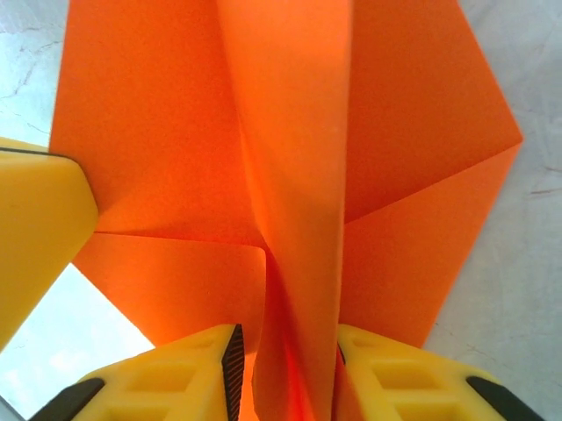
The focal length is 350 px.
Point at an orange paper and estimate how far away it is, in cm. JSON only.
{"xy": [184, 122], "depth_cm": 7.6}
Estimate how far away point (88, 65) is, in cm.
7.0
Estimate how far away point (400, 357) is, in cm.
6.9
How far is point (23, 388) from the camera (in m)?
0.221
